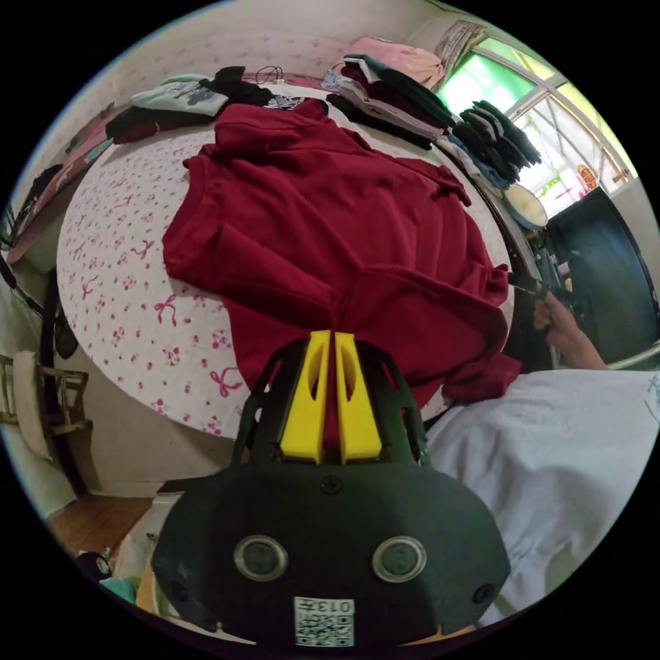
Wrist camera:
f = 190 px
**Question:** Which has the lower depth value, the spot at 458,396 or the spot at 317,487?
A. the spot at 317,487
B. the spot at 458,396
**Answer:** A

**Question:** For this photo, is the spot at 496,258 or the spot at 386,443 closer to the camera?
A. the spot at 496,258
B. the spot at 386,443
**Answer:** B

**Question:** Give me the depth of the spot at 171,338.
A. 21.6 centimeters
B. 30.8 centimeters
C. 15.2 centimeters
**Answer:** C

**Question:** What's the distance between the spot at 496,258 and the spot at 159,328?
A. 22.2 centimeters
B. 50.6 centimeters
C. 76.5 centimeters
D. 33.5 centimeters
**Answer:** C

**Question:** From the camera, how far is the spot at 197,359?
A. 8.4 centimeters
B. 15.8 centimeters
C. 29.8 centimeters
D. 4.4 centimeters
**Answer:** B

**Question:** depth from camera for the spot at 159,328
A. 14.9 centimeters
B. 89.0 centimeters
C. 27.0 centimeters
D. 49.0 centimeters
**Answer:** A

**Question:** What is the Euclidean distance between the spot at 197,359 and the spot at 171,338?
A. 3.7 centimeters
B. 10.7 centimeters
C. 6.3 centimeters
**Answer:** A

